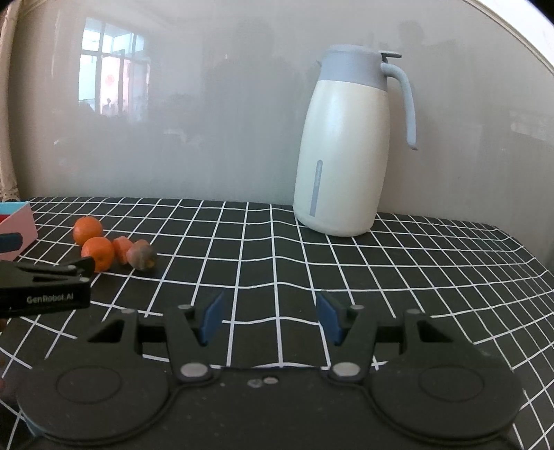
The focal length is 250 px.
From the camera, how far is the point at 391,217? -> 434 millimeters
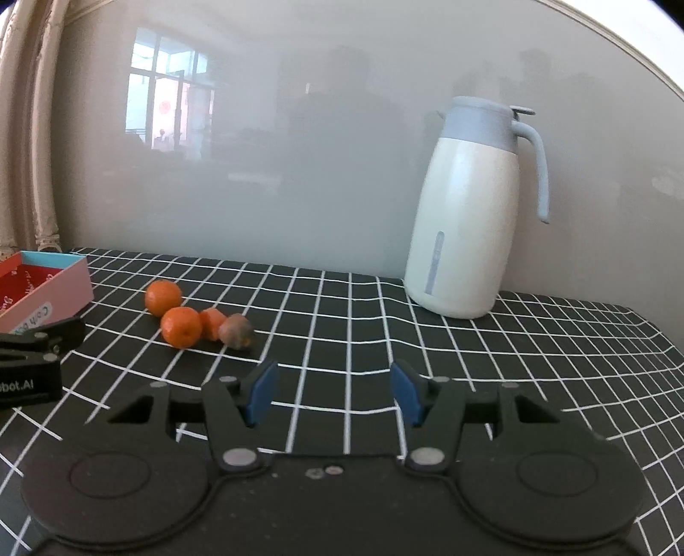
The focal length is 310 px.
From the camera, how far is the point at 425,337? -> 326 millimeters
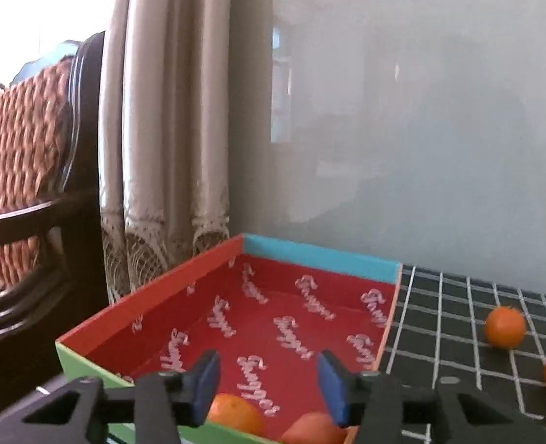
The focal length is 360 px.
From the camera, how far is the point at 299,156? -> 537 millimeters
